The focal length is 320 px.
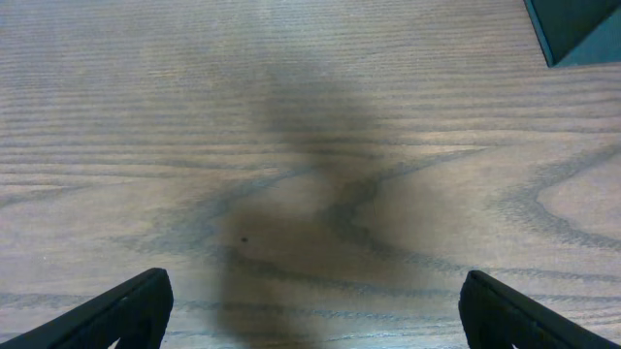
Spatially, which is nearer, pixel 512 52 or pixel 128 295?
pixel 128 295

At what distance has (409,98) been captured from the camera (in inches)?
8.30

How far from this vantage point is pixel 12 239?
7.43 inches

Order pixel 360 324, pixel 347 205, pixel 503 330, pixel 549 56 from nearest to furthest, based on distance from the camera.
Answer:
1. pixel 503 330
2. pixel 360 324
3. pixel 347 205
4. pixel 549 56

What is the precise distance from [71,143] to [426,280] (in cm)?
24.0

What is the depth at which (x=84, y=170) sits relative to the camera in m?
0.202

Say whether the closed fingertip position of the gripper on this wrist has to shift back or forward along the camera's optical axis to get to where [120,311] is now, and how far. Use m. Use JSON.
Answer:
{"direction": "back", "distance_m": 0.022}

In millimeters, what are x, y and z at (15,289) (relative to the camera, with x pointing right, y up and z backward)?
(-171, -66, -180)

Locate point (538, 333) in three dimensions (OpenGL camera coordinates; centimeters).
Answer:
(4.5, -3.2, -6.2)

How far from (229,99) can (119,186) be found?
0.089 meters

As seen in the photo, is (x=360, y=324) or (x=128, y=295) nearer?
(x=128, y=295)

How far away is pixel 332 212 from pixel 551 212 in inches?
5.11

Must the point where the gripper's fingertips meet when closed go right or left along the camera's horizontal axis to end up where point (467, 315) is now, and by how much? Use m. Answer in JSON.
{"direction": "right", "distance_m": 0.046}

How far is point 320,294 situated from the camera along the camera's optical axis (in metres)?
0.175

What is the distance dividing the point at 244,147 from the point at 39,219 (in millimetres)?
133

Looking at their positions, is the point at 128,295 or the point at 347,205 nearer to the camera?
the point at 128,295

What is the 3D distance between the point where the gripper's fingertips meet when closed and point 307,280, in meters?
0.086

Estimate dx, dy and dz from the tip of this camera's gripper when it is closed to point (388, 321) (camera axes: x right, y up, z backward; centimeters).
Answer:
(4.2, -4.6, -7.4)

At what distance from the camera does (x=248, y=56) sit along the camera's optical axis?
8.86 inches

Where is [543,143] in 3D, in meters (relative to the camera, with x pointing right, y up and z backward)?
(0.147, 0.020, -0.198)

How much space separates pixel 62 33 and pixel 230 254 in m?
0.217

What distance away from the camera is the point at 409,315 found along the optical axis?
0.558 ft

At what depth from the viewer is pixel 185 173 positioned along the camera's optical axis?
0.199 m

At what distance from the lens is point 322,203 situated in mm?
191

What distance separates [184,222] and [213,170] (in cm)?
3.6

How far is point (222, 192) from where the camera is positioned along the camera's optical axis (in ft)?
0.638

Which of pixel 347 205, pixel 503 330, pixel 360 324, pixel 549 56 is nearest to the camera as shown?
pixel 503 330
